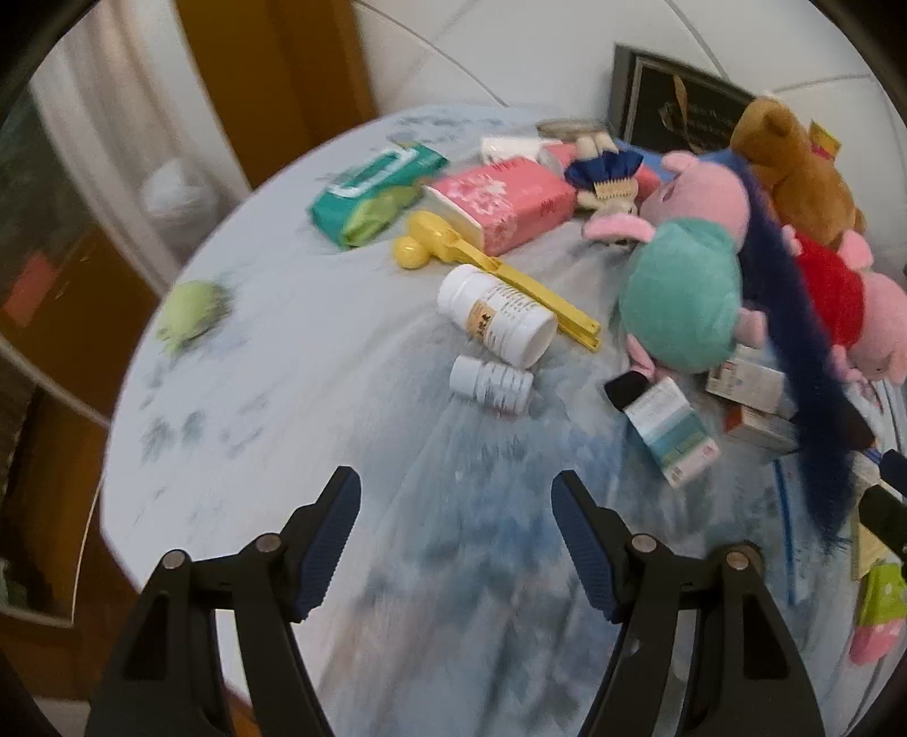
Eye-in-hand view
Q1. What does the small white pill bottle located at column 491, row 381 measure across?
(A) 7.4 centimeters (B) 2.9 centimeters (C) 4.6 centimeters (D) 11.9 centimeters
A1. B

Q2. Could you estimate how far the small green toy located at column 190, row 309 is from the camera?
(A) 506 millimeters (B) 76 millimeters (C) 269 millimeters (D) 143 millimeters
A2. C

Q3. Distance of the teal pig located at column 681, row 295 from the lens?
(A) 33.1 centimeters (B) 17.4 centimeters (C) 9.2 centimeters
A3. B

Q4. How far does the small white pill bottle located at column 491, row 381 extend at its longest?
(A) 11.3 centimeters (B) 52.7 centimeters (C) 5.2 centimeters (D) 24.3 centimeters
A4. C

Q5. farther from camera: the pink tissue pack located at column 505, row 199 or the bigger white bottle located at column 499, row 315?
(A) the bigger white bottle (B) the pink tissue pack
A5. B

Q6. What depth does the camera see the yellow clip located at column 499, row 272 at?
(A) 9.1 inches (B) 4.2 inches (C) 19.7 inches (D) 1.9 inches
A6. A

